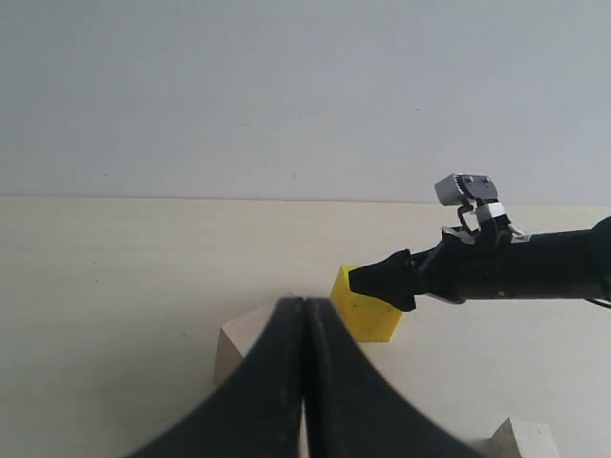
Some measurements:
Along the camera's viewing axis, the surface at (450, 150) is 719 mm out.
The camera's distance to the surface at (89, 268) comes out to 531 mm.
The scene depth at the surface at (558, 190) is 832 mm.
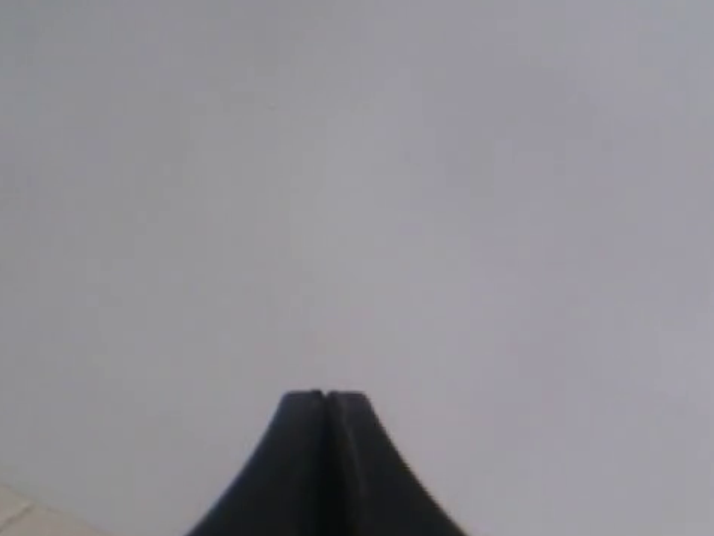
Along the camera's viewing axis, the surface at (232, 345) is 757 mm out.
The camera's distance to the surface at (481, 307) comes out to 702 mm.
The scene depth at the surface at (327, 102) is 678 mm.
